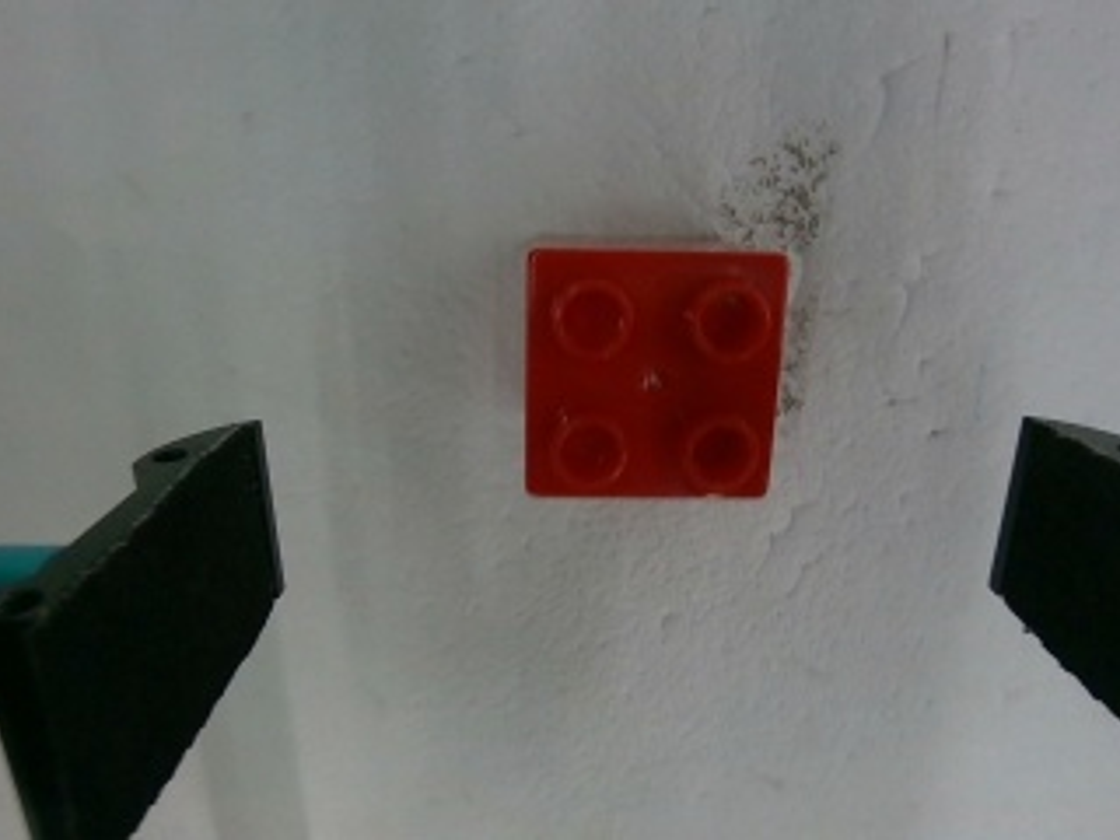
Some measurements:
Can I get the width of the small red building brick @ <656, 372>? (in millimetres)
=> 31 mm
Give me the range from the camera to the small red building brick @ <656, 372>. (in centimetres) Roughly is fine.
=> 9 cm
